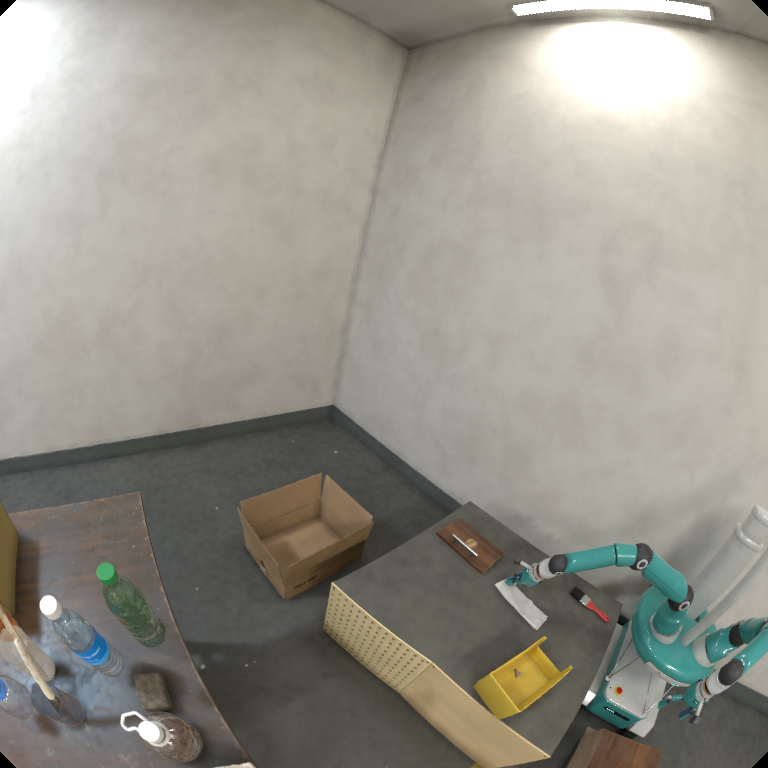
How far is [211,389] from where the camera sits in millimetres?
1936

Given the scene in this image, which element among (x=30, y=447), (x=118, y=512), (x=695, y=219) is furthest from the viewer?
(x=30, y=447)

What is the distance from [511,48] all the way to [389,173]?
1285mm

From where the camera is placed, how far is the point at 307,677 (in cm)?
83.3

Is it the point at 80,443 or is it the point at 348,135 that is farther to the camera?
the point at 348,135

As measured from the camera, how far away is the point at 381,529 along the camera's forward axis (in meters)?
1.699

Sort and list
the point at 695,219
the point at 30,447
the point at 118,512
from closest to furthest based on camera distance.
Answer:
the point at 118,512 → the point at 695,219 → the point at 30,447

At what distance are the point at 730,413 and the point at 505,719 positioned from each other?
1367mm

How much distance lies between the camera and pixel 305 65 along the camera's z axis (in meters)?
1.286

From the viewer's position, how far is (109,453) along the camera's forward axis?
1525 millimetres

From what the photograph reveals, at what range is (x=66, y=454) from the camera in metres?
1.291

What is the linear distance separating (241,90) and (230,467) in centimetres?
236.2

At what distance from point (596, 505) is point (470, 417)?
848 mm

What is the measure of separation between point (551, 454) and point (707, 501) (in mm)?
848

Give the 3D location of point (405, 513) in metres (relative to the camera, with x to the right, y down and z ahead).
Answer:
(0.132, 0.797, 1.860)

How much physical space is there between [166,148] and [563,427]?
2.516m

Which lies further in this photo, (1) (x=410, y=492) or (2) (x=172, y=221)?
(1) (x=410, y=492)

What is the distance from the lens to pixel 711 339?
795 mm

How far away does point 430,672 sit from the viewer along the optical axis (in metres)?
0.685

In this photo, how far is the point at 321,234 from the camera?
6.586 ft

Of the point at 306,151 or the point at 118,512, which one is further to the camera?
the point at 306,151

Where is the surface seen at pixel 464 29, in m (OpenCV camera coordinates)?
(0.560, -2.467, 1.181)

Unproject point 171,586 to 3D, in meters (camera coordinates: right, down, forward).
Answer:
(-0.948, 0.903, 1.005)
